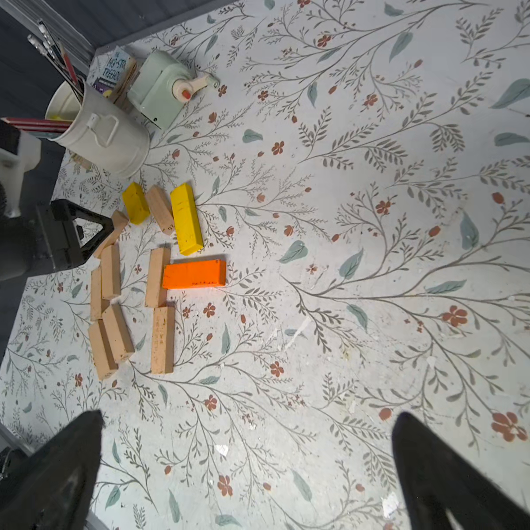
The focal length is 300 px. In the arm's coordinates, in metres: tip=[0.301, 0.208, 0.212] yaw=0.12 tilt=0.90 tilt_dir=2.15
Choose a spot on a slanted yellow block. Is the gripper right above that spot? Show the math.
Slanted yellow block: pixel (189, 238)
Where the gripper would land: (360, 388)
Gap right in the picture ≈ -0.188 m
Gap up in the picture ≈ 0.160 m
Picture right, in the arm's axes = (cos(yaw), sin(yaw)) = (cos(0.12), sin(0.12)) = (0.993, 0.120)
Picture up, in the arm's axes = (-sin(yaw), cos(yaw)) = (-0.120, 0.993)
Move = gap right × picture right + gap up × picture up = -0.188 × (0.993, 0.120) + 0.160 × (-0.120, 0.993) = (-0.206, 0.136) m
Target = tip + move = (0.301, 0.208) + (-0.206, 0.136) = (0.095, 0.344) m
Length of the move = √((-0.206)² + 0.136²) = 0.247 m
Lined up (within 0.02 m)? 0.247 ≥ 0.02, so no
